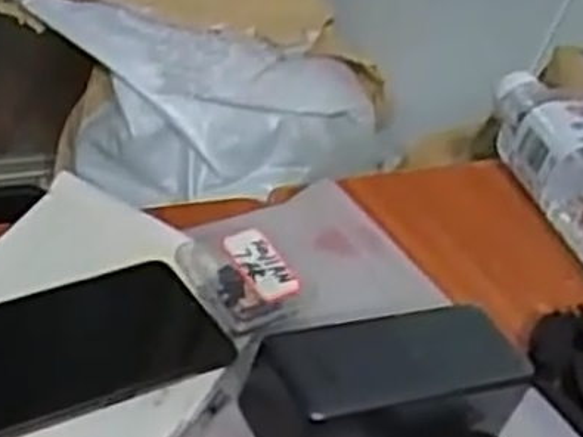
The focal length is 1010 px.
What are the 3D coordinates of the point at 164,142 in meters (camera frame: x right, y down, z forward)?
(-0.143, -0.087, 1.154)

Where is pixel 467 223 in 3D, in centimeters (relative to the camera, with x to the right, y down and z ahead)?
(10.6, 0.3, 69.2)

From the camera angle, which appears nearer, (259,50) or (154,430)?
(154,430)

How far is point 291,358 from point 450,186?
9.60 inches

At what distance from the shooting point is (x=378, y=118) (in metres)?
1.256

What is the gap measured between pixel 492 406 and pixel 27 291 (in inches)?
9.18

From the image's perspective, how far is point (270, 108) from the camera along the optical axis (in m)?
1.164

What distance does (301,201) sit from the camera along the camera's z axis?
63.6 centimetres

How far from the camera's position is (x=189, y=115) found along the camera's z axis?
3.733 ft

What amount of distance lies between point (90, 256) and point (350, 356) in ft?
0.482

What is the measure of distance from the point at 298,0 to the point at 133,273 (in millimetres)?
708

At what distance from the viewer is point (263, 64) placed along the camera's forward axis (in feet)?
3.774

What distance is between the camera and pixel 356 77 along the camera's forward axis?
1.205m

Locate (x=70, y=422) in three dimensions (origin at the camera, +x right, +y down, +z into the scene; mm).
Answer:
(-104, 98, 473)

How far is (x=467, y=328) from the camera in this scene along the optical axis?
53.3cm

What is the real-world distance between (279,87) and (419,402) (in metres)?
0.703

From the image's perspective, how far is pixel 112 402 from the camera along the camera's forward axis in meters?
0.486

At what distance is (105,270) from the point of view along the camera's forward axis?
1.803ft

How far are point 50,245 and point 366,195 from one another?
24.2cm
